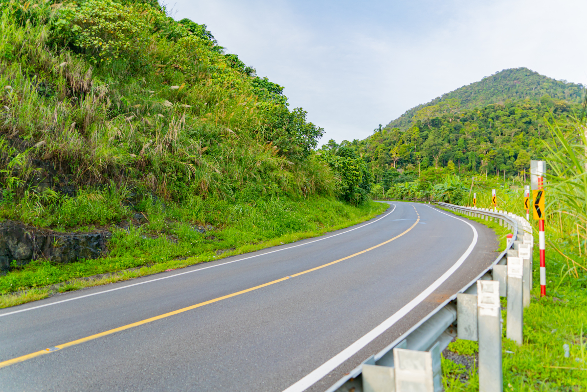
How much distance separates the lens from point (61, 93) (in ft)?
39.8

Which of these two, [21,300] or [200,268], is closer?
[21,300]

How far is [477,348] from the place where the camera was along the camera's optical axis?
362 cm

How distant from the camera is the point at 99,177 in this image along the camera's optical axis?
10484 millimetres

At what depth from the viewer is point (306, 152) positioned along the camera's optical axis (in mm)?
20281

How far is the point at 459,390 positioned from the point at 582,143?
5.07 metres

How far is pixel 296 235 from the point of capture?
13742 millimetres

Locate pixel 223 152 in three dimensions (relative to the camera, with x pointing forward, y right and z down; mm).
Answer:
(15523, -3337, -2096)

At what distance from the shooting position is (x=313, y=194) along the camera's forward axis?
68.2 feet

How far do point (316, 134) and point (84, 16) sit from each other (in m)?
12.9

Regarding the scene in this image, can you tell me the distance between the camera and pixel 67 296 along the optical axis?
6.42 metres

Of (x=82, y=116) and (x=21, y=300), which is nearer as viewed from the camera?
(x=21, y=300)

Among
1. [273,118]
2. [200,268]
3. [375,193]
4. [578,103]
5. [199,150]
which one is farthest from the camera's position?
[375,193]

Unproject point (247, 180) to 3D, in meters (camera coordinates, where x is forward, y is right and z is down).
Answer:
(15.58, -2.20, -0.74)

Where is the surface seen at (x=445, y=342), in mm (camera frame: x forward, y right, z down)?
(2225, 1045, 1002)

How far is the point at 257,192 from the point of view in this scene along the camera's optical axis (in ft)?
50.7

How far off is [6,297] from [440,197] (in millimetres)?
47868

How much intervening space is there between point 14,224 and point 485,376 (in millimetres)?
9691

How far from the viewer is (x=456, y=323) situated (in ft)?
7.70

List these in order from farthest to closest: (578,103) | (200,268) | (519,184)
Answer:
(519,184) → (200,268) → (578,103)

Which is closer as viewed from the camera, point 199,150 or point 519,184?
point 519,184

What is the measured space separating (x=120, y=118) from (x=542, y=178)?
13622mm

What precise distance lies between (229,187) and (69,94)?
7054 millimetres
